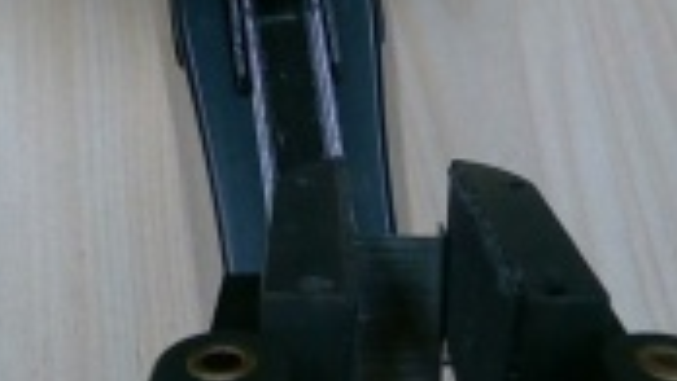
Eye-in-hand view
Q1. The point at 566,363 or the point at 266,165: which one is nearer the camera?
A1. point at 566,363

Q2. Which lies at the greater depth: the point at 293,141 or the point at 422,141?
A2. point at 422,141

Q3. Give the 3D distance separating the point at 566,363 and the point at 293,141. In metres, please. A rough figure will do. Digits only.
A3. 0.12

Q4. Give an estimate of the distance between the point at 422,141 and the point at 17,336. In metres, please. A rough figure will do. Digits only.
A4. 0.11

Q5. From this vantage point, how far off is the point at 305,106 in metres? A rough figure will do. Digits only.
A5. 0.19

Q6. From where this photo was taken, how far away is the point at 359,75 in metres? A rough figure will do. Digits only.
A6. 0.21

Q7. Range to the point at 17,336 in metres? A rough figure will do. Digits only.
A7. 0.20

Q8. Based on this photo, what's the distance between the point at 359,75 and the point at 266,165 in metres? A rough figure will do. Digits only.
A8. 0.04

